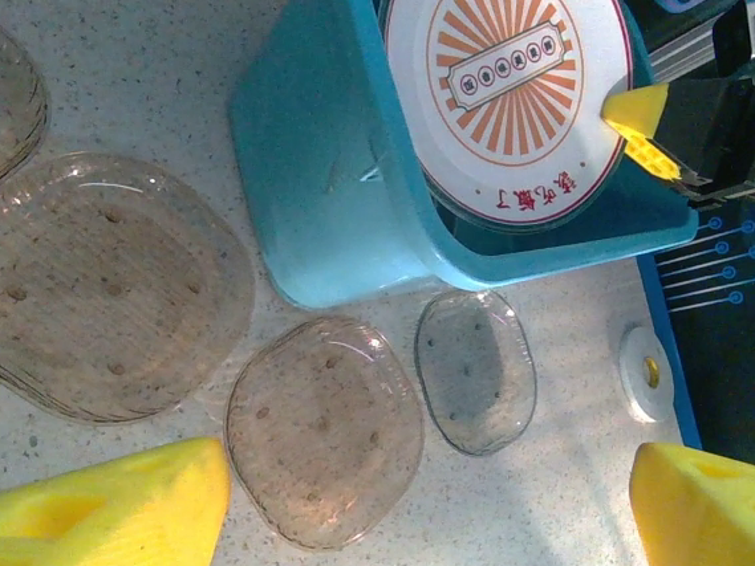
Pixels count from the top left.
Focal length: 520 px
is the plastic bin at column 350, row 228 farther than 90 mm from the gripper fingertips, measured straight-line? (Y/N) Y
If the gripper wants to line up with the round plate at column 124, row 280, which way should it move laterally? left
